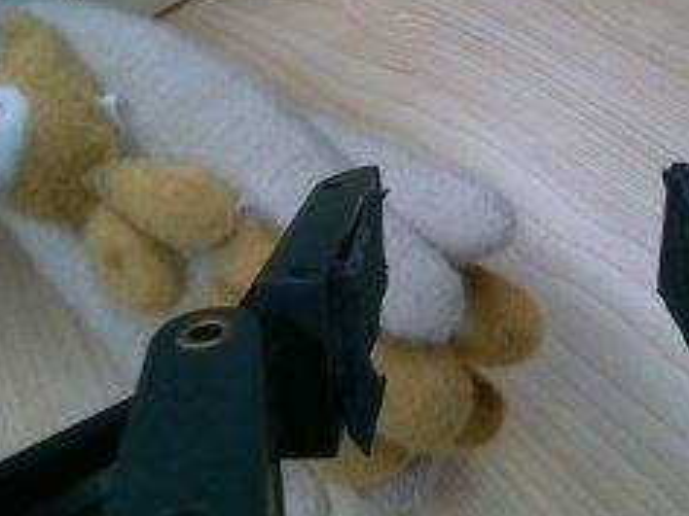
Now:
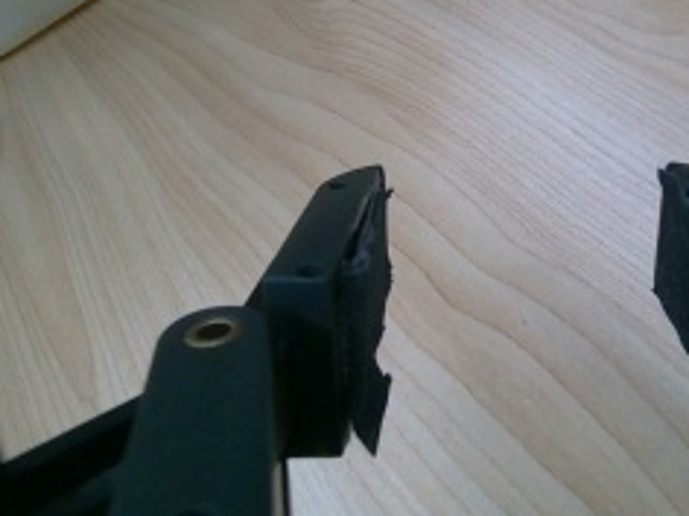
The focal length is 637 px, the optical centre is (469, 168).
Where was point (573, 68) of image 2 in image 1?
[625, 75]
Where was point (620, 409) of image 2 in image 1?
[684, 345]
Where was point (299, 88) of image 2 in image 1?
[379, 87]
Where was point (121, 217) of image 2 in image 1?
hidden
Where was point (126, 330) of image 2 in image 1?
hidden
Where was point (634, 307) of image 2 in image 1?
out of view
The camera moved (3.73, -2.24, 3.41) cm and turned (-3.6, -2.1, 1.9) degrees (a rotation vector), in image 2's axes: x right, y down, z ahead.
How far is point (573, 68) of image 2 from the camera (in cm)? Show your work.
Same point in image 1: (625, 75)
Lens distortion: small
Corrected for the turn = (625, 75) rotated by (3.6, 2.1, -1.9) degrees = (648, 27)
Parallax in x = 648 − 573 = 75 px
Pixels from centre = 648 − 469 = 179 px
Depth = (focal length × move right − pixels from centre × move ahead) / parallax = (637 × 3.73 − 179 × 3.41) / 75 = (2376.01 − 610.39) / 75 = 1765.62 / 75 = 23.5 cm
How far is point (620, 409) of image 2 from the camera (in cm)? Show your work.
Same point in image 1: (684, 345)
Lens distortion: small
Corrected for the turn = (684, 345) rotated by (3.6, 2.1, -1.9) degrees = (712, 297)
Parallax in y = 297 − 409 = -112 px
Pixels from centre = 297 − 168 = 129 px
Depth = (focal length × move down − pixels from centre × move ahead) / parallax = (637 × (-2.24) − 129 × 3.41) / (-112) = (-1426.88 − 439.89) / (-112) = -1866.77 / (-112) = 16.7 cm
